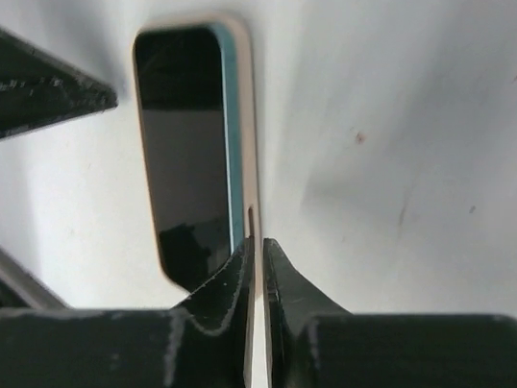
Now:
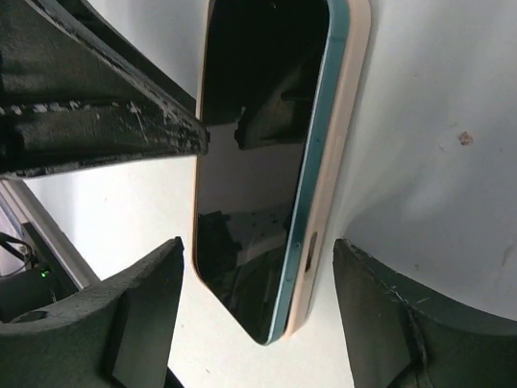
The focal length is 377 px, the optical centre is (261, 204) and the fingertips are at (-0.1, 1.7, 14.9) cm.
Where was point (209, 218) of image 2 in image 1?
[175, 228]
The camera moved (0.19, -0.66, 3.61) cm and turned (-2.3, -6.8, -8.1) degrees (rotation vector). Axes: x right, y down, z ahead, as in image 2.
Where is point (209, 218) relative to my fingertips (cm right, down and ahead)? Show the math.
Match in image 1: (175, 228)
Lens distortion: small
Without the rotation = (175, 228) rotated by (2.3, 6.8, 8.1) degrees = (220, 204)
Disparity in y = 204 − 218 = -14 px
Pixels from centre = 204 − 204 = 0 px
Depth = (focal length × move down − pixels from centre × move ahead) / disparity = (377 × (-0.66) − 0 × 3.61) / (-14) = (-248.82 − 0) / (-14) = -248.82 / (-14) = 17.8 cm
Right of the camera = (x − centre x) × depth / focal length = (209 − 261) × 17.8 / 377 = -2.5 cm
Down from the camera = (y − centre y) × depth / focal length = (218 − 204) × 17.8 / 377 = 0.7 cm
Offset = (right, down, depth) − fingertips = (-2.5, 0.7, 17.8) − (-0.1, 1.7, 14.9) = (-2.4, -1.0, 2.9) cm
If I closed now, would that point be between the fingertips? no
